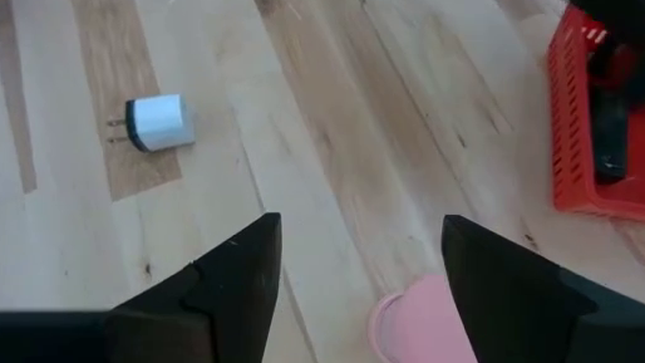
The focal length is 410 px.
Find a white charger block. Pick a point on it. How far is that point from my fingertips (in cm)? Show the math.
Where the fingertips would meet: pixel (364, 230), depth: about 10.9 cm
White charger block: pixel (161, 128), depth: about 25.0 cm
Ahead = object depth - fingertip depth = 25.0 - 10.9 = 14.1 cm
Right of the fingertips: about -11.1 cm
Down from the fingertips: about -3.9 cm
Total distance = sqrt(ahead^2 + right^2 + down^2) = sqrt(14.1^2 + (-11.1)^2 + (-3.9)^2) = 18.4 cm
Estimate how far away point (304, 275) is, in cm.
24.2
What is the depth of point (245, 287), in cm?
7.3
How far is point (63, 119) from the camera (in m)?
0.279
